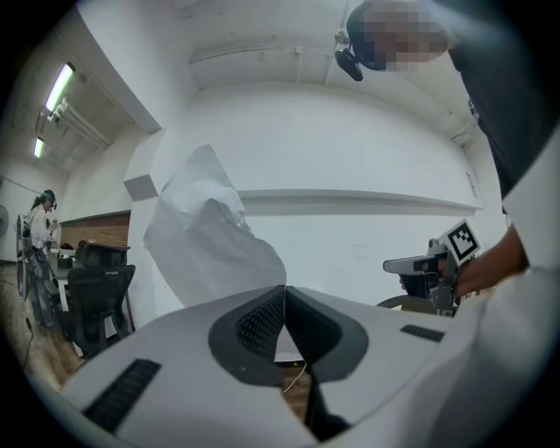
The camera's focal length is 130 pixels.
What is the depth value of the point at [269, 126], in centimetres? 102.0 centimetres
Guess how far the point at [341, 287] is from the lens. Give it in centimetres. 93.5 centimetres
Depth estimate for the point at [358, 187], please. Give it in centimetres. 92.4 centimetres
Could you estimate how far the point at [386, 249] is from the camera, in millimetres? 990 millimetres
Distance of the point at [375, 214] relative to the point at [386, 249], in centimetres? 32.9 centimetres
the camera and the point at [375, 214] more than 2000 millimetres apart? No
